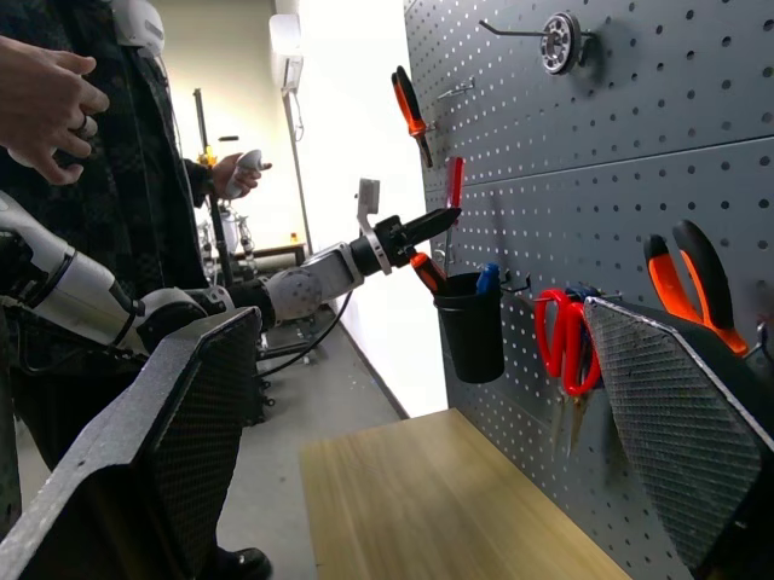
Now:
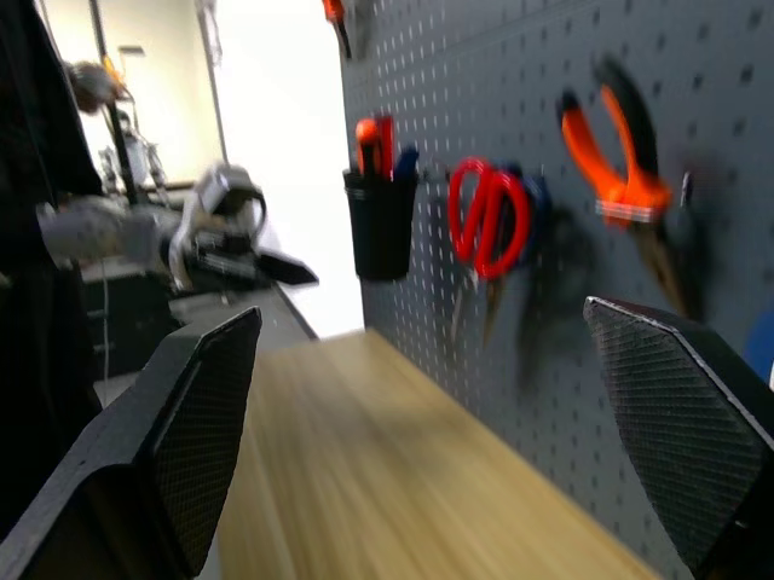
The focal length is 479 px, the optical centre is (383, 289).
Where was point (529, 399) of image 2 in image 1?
[619, 505]
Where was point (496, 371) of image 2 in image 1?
[584, 472]
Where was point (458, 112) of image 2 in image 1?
[536, 230]
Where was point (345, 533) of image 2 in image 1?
out of view
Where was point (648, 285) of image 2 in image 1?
hidden
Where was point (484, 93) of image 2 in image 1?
[560, 218]
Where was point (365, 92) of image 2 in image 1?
[446, 196]
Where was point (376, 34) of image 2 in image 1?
[455, 149]
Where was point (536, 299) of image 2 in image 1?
hidden
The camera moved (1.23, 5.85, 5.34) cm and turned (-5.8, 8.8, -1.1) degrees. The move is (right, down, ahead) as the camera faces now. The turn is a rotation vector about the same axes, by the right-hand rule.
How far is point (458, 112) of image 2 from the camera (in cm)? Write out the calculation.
Match in image 1: (536, 230)
Lens distortion: small
With the camera's turn undone = (536, 230) rotated by (5.8, -8.8, 1.1) degrees = (461, 185)
Parallax in y = 185 - 112 = 73 px
Pixels from centre = 185 - 289 = -104 px
Depth = (focal length * move down - pixels from centre * move ahead) / parallax = (479 * 5.85 - (-104) * 5.34) / 73 = (2802.15 - (-555.36)) / 73 = 3357.51 / 73 = 46.0 cm
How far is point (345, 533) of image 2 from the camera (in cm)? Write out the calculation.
Match in image 1: out of view, so can't triangulate
Depth ~ 40.1 cm
